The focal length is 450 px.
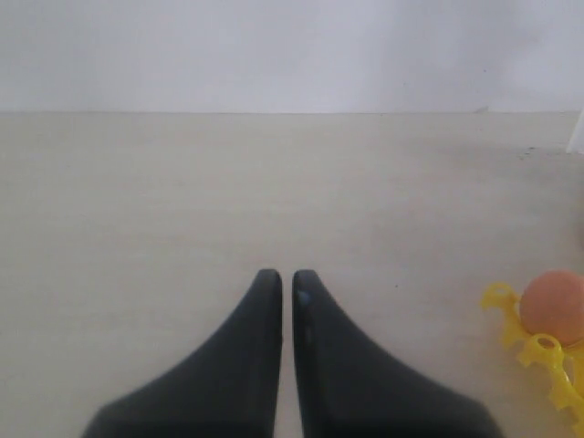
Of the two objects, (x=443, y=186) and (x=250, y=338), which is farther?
(x=443, y=186)

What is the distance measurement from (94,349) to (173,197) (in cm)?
19.5

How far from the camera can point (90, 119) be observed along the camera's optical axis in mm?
643

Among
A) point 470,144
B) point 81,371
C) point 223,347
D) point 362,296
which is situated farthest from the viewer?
point 470,144

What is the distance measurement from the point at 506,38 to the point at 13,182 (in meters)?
0.656

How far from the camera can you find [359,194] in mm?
491

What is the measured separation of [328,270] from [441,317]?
0.319 ft

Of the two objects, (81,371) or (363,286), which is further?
(363,286)

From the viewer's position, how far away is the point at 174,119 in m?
0.646

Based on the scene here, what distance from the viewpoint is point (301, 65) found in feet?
2.090

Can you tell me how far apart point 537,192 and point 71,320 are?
476 millimetres

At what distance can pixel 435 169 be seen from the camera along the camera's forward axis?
544 mm

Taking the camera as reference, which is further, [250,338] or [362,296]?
[362,296]

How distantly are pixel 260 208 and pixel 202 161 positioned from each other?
12.7 cm

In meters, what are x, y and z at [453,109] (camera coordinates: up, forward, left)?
(0.136, 0.689, -0.250)

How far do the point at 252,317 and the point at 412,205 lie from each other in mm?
409

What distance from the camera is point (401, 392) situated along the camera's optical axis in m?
0.062

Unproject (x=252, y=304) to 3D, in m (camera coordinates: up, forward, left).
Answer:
(-0.023, 0.100, 0.008)

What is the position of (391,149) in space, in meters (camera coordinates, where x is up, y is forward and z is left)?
(0.065, 0.586, -0.131)

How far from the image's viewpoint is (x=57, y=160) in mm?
540

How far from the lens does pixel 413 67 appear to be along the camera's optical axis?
25.46 inches

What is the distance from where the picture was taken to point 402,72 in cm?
64.9

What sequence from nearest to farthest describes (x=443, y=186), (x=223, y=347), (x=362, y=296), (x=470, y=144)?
(x=223, y=347) < (x=362, y=296) < (x=443, y=186) < (x=470, y=144)
